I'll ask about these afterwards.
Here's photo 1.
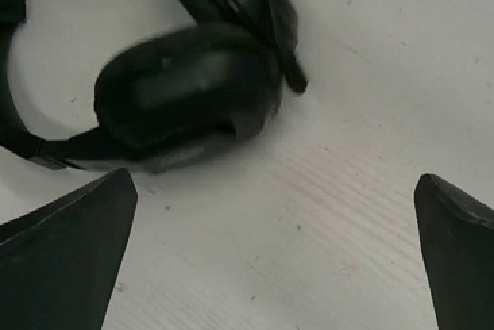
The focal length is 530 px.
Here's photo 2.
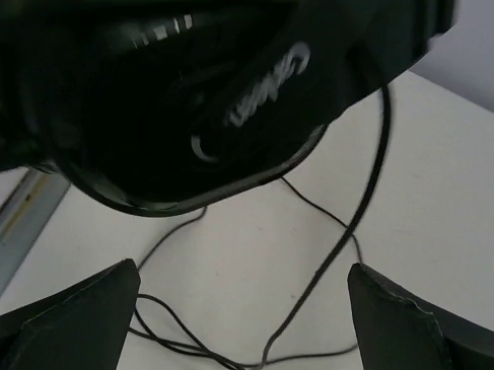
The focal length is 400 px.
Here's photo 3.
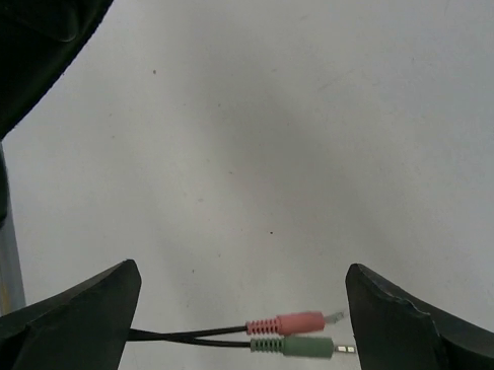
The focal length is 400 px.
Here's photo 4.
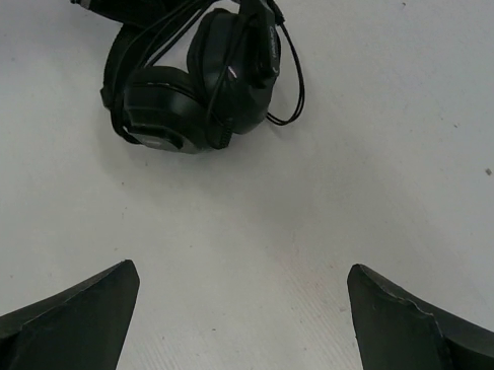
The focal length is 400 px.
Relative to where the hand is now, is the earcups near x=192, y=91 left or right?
I'm going with left.
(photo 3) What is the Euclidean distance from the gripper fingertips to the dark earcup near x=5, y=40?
Around 10.5 cm to the dark earcup near x=5, y=40.
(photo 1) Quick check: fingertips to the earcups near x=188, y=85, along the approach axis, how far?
Roughly 7.4 cm.
